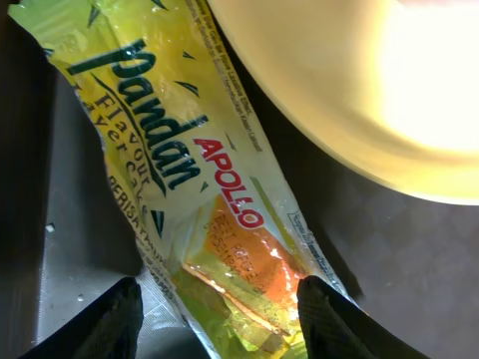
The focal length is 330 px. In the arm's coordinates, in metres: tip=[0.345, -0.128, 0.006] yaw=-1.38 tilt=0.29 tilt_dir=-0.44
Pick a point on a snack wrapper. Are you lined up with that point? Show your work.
Snack wrapper: pixel (227, 244)
Going straight down, the gripper lands at: (211, 289)
Error right in the picture ≈ 0.005 m
Error up in the picture ≈ 0.013 m
Picture right, in the arm's axes = (cos(yaw), sin(yaw)) = (cos(-1.38), sin(-1.38)) = (0.190, -0.982)
Picture up, in the arm's axes = (-sin(yaw), cos(yaw)) = (0.982, 0.190)
Move = error right × picture right + error up × picture up = 0.005 × (0.190, -0.982) + 0.013 × (0.982, 0.190) = (0.014, -0.002) m
Goal = tip + move = (0.345, -0.128) + (0.014, -0.002) = (0.359, -0.130) m
Distance to move = √(0.014² + (-0.002)²) = 0.014 m
Lined up (within 0.02 m)? 0.014 < 0.02, so yes
